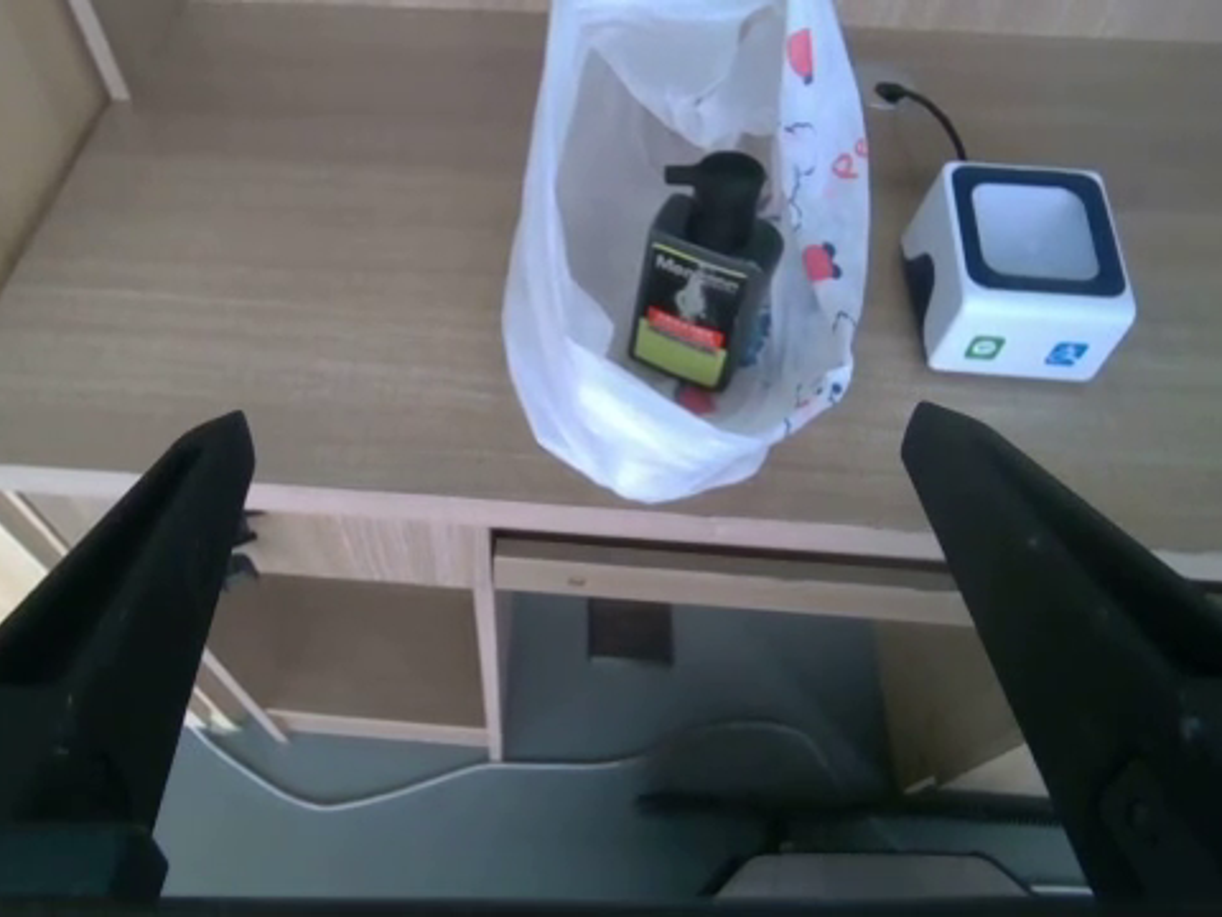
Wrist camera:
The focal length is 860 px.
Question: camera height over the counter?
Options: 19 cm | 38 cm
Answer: 38 cm

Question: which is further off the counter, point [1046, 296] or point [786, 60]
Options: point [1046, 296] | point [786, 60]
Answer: point [786, 60]

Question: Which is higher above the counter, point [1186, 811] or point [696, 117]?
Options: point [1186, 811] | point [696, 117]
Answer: point [1186, 811]

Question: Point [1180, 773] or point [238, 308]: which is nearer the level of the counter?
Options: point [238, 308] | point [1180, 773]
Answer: point [238, 308]

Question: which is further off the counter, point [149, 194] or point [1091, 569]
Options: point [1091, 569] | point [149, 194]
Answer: point [1091, 569]

